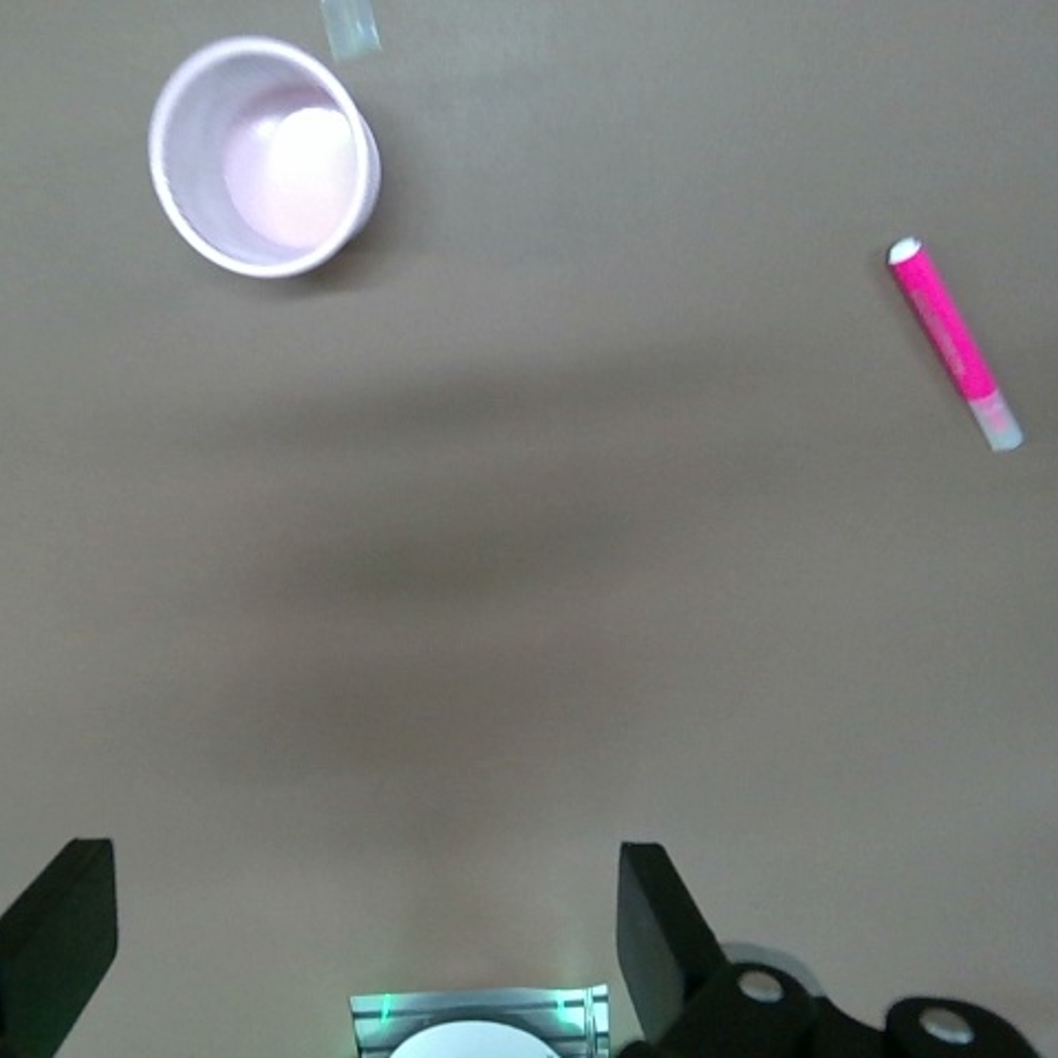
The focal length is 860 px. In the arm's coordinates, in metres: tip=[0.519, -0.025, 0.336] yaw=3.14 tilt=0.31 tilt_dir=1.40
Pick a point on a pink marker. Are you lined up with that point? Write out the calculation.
Pink marker: pixel (909, 258)
Spot straight below the gripper: (433, 414)
Offset right in the picture ≈ 0.245 m
Offset up in the picture ≈ 0.080 m
Picture right, in the arm's axes = (cos(yaw), sin(yaw)) = (cos(3.14), sin(3.14)) = (-1.000, 0.002)
Picture up, in the arm's axes = (-sin(yaw), cos(yaw)) = (-0.002, -1.000)
Move = offset right × picture right + offset up × picture up = 0.245 × (-1.000, 0.002) + 0.080 × (-0.002, -1.000) = (-0.245, -0.080) m
New position = tip + move = (0.519, -0.025) + (-0.245, -0.080) = (0.274, -0.105) m
Length of the move = √((-0.245)² + (-0.080)²) = 0.258 m
Lined up (within 0.02 m)? 0.258 ≥ 0.02, so no
